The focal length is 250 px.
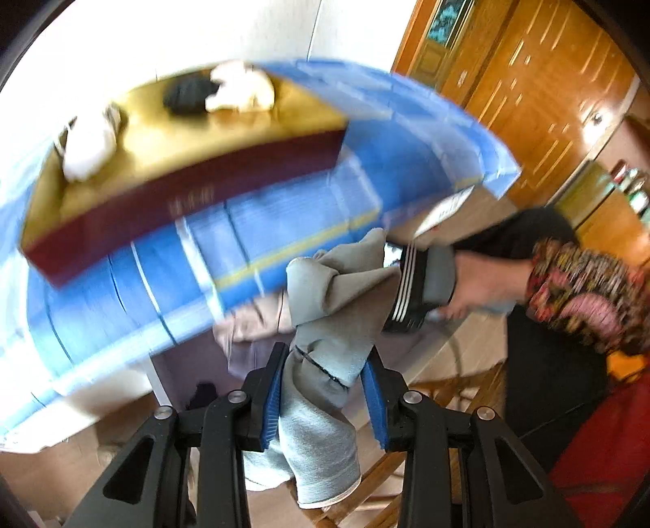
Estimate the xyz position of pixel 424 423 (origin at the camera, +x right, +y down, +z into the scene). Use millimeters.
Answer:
(30, 41, 60)

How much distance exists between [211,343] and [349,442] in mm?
354

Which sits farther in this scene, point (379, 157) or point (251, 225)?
point (379, 157)

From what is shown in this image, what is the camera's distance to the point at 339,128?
0.581 feet

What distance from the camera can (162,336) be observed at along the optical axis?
0.160m

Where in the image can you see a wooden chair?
(447, 386)

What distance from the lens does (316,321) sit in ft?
0.311

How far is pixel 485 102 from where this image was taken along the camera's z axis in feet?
3.334

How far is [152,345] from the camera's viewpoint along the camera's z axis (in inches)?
6.21

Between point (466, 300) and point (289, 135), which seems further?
point (466, 300)

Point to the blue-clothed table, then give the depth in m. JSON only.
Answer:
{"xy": [284, 228], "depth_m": 0.197}

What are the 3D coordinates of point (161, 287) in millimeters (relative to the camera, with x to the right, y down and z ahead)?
(-118, 3, 155)

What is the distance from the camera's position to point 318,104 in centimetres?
19.4

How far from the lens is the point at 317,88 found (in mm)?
352

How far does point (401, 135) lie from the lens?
0.301 meters

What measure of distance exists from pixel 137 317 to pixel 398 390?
17.7 centimetres

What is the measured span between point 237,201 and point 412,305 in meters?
0.200

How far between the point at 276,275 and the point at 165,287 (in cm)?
8.9

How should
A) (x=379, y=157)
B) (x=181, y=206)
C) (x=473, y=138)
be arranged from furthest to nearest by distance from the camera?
(x=473, y=138) → (x=379, y=157) → (x=181, y=206)
